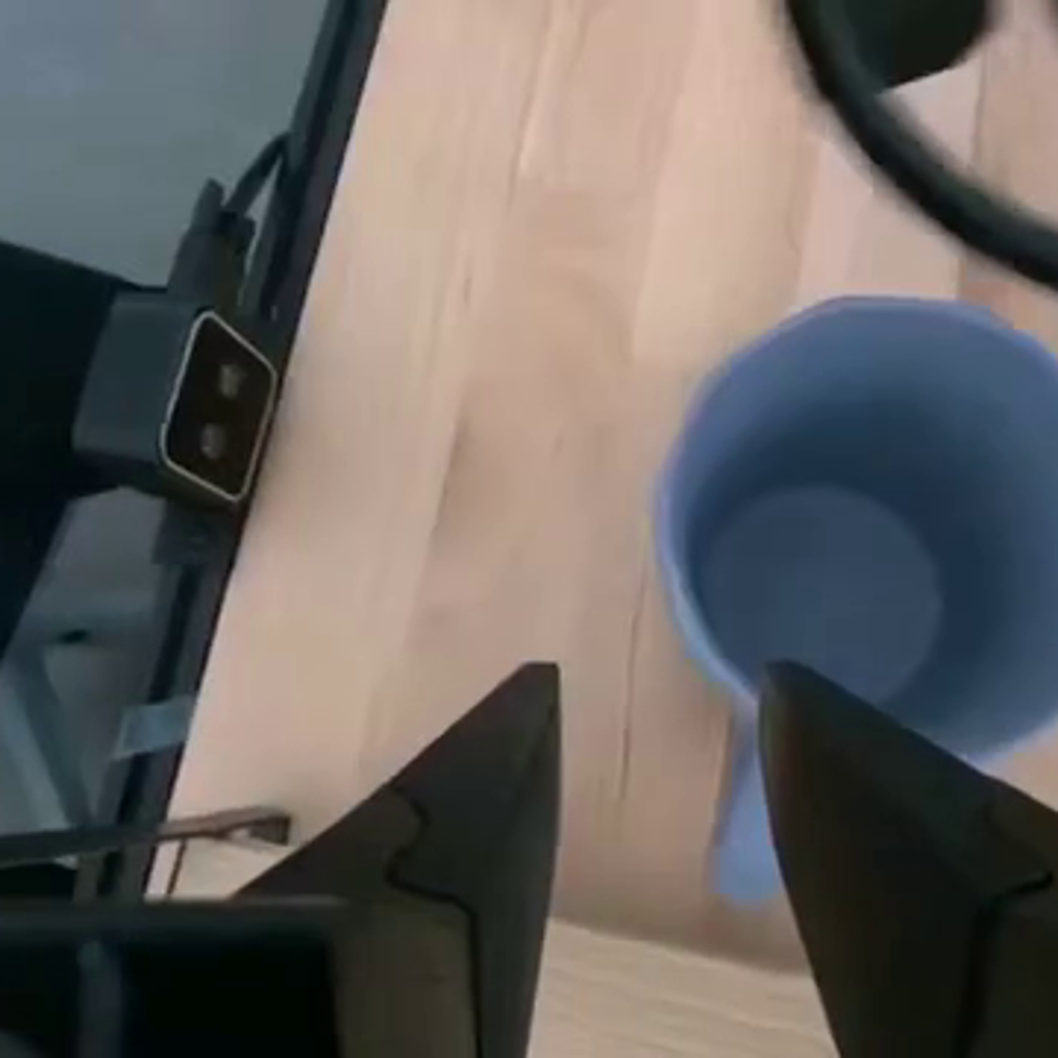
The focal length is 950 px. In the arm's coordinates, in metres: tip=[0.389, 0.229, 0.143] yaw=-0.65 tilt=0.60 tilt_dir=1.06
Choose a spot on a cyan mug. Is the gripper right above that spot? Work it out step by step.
Cyan mug: pixel (906, 518)
Where the gripper would land: (682, 739)
Error right in the picture ≈ 0.062 m
Error up in the picture ≈ 0.059 m
Picture right, in the arm's axes = (cos(yaw), sin(yaw)) = (cos(-0.65), sin(-0.65)) = (0.796, -0.605)
Picture up, in the arm's axes = (-sin(yaw), cos(yaw)) = (0.605, 0.796)
Move = error right × picture right + error up × picture up = 0.062 × (0.796, -0.605) + 0.059 × (0.605, 0.796) = (0.085, 0.009) m
Target = tip + move = (0.389, 0.229) + (0.085, 0.009) = (0.474, 0.238) m
Distance to move = √(0.085² + 0.009²) = 0.085 m
Lined up (within 0.02 m)? 0.085 ≥ 0.02, so no
